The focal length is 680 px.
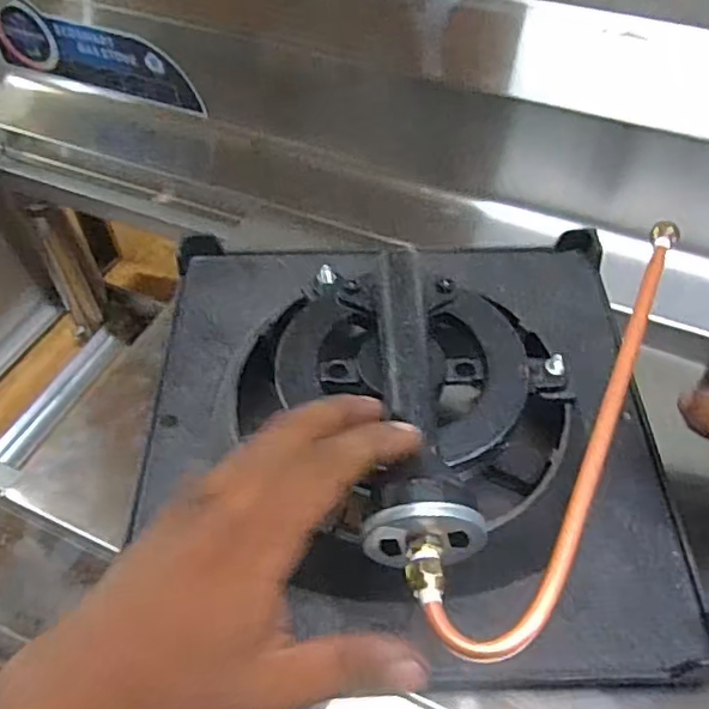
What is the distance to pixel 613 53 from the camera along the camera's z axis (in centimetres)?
44.9

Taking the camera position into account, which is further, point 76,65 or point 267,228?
point 76,65

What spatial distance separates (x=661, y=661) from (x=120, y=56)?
2.031ft

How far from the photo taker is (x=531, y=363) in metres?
0.370

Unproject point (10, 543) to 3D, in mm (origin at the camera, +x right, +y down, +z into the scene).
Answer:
(-191, 105, 376)

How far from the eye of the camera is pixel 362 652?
9.75 inches

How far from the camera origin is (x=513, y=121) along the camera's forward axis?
58.2 centimetres

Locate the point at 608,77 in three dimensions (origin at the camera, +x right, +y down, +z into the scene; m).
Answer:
(0.171, -0.186, 0.454)

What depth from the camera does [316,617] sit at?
0.329 meters

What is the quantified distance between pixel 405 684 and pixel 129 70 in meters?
0.574

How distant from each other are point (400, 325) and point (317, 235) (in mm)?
232

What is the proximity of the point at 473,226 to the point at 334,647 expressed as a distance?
37.3 centimetres

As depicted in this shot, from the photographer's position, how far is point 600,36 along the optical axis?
45.0 centimetres

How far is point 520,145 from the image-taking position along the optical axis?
0.592m

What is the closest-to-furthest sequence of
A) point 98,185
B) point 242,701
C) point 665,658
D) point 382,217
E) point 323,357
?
point 242,701 → point 665,658 → point 323,357 → point 382,217 → point 98,185

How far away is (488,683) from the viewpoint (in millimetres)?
319

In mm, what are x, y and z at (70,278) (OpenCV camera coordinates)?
(-334, -89, 800)

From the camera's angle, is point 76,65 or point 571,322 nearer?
point 571,322

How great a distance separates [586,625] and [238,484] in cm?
19.2

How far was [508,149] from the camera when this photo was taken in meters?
0.594

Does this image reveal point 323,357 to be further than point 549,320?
No

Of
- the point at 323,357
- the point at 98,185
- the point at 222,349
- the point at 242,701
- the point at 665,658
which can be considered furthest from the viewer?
the point at 98,185

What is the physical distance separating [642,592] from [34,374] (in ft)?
2.416
